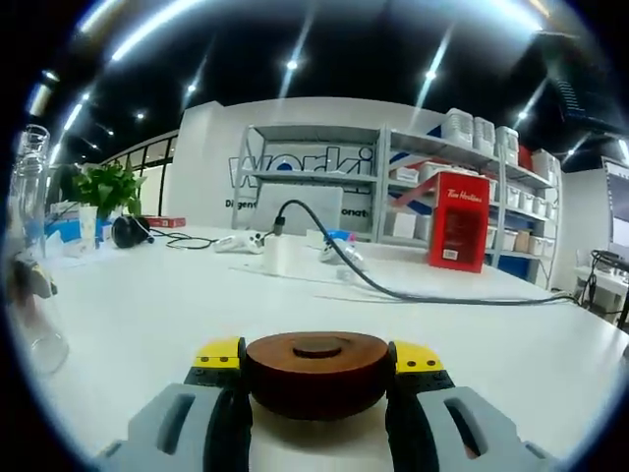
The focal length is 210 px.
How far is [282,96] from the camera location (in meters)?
2.405

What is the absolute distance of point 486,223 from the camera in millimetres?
442

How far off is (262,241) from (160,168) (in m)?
4.424

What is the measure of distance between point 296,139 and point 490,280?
250.1 cm

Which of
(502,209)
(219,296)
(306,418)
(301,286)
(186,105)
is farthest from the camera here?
(186,105)

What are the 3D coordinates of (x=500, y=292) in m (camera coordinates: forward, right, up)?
(0.294, 0.348, -0.099)

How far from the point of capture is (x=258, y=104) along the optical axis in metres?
2.457

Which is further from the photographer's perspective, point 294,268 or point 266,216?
point 266,216

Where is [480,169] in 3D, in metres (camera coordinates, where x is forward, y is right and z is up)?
(2.066, 2.049, 0.961)

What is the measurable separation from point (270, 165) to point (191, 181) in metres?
1.256

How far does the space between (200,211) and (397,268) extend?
289.9 centimetres

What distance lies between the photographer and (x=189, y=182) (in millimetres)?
2516

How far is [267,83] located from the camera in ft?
7.147

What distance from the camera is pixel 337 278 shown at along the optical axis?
36.0 centimetres

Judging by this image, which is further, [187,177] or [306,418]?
[187,177]

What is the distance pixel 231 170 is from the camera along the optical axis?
262.4cm

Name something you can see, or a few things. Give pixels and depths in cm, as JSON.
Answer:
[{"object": "brown lid", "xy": [317, 368], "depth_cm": 7.2}]

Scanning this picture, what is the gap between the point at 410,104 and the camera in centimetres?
220.3
